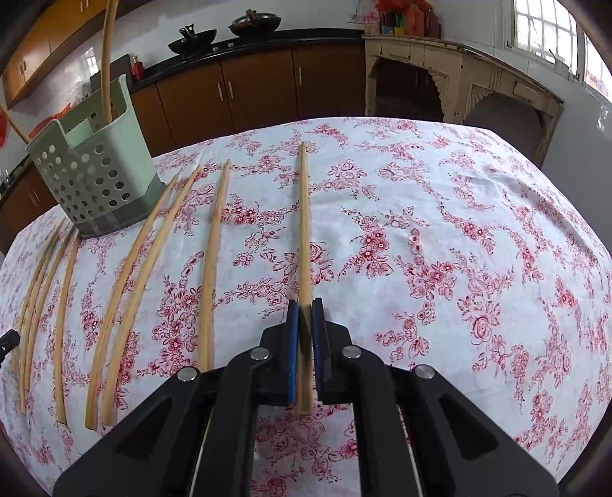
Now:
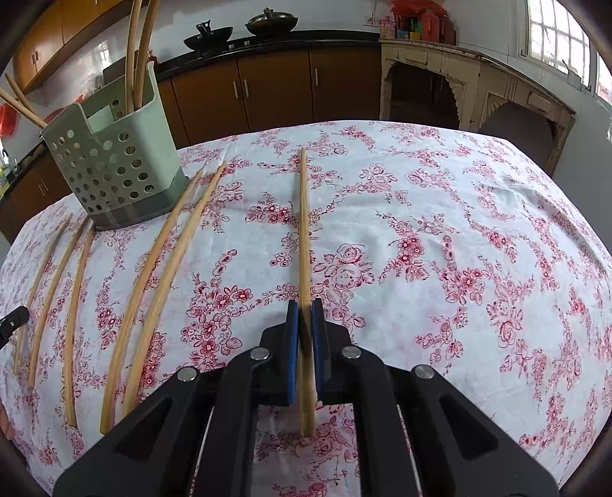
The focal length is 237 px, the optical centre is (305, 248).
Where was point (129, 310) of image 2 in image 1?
[108, 312]
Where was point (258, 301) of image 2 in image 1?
[220, 300]
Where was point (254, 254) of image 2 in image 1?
[219, 256]
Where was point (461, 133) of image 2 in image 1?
[440, 125]
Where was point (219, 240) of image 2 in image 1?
[189, 243]
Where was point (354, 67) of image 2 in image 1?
[338, 64]
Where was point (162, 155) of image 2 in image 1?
[136, 164]
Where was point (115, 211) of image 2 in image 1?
[97, 220]
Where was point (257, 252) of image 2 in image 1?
[222, 254]
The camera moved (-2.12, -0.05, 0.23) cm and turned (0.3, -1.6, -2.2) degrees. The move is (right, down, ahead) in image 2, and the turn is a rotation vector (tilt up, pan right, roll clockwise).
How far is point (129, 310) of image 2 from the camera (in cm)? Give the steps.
Match in image 1: (108, 312)
Lens distortion: too large to triangulate
Estimated depth ≈ 12.6 cm
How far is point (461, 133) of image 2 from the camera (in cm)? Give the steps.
Match in image 1: (440, 125)
Lens distortion: too large to triangulate
Estimated depth ≈ 30.6 cm
